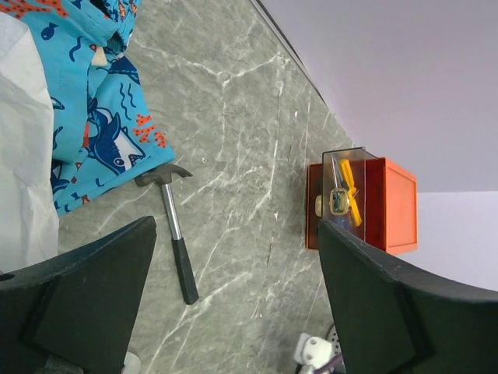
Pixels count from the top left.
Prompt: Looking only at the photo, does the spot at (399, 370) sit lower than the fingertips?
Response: yes

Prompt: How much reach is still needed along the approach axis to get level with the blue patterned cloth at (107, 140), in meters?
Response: 0.14 m

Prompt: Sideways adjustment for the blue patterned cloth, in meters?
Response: left: 0.13 m

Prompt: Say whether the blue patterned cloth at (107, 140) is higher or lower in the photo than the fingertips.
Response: higher

